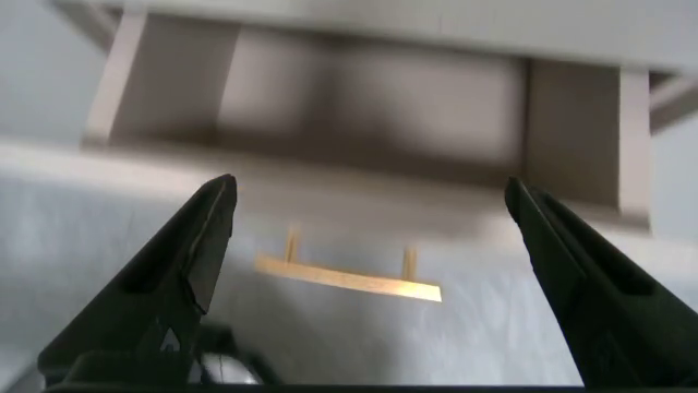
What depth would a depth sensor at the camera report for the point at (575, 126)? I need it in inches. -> 10.4
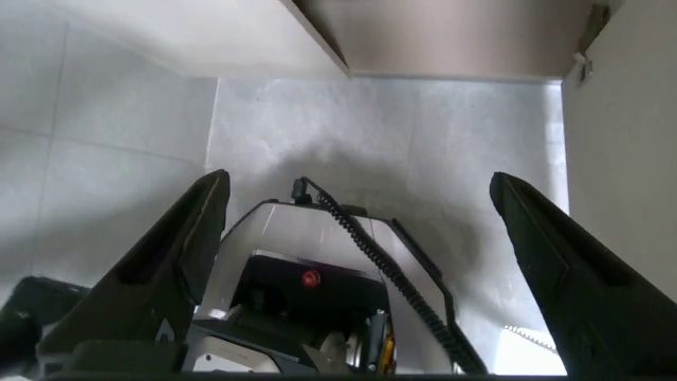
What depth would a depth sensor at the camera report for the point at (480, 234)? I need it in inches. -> 27.8
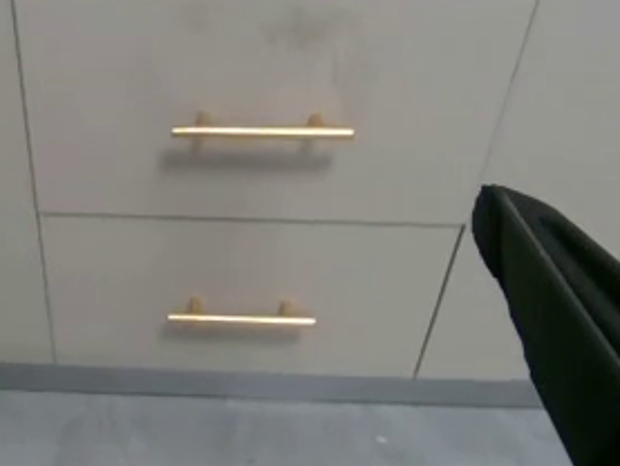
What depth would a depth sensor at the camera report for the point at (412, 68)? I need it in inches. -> 25.5
